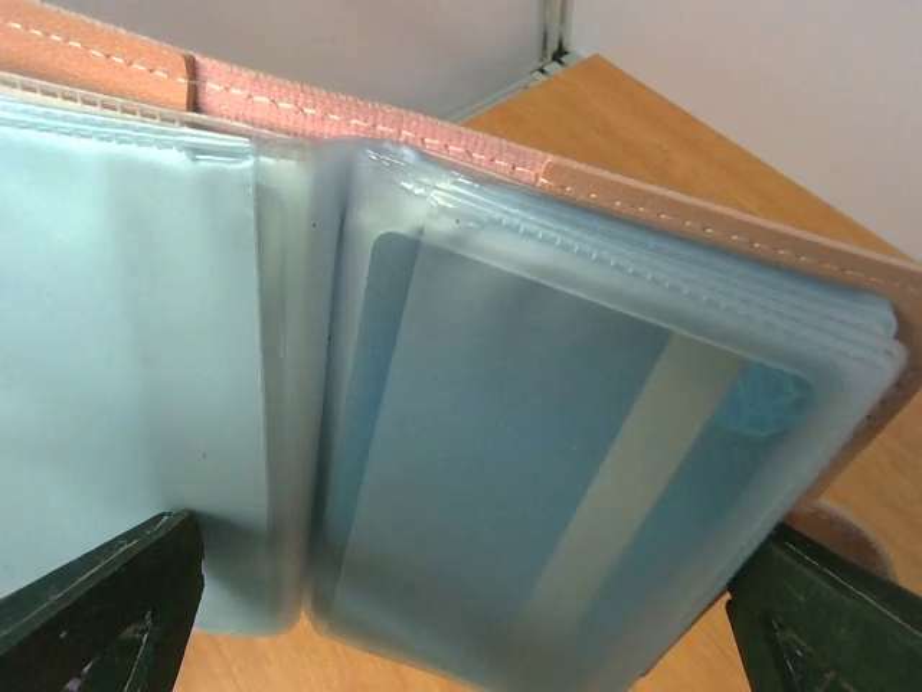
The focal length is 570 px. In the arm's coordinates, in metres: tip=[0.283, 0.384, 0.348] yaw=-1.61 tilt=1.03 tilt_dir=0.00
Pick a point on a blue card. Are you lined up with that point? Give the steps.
Blue card: at (576, 476)
Going straight down, the gripper lands at: (460, 542)
Offset right in the image ≈ 0.018 m
Offset up in the image ≈ 0.004 m
Image right, in the arm's axes = (cos(yaw), sin(yaw)) = (cos(-1.61), sin(-1.61)) = (-0.039, -0.999)
Image up, in the arm's axes = (-sin(yaw), cos(yaw)) = (0.999, -0.039)
Move = offset right × image right + offset up × image up = 0.018 × (-0.039, -0.999) + 0.004 × (0.999, -0.039) = (0.003, -0.018) m
Goal = tip + move = (0.283, 0.384) + (0.003, -0.018) = (0.286, 0.366) m
Distance to move = √(0.003² + (-0.018)²) = 0.018 m
Lined up (within 0.02 m)? 0.018 < 0.02, so yes
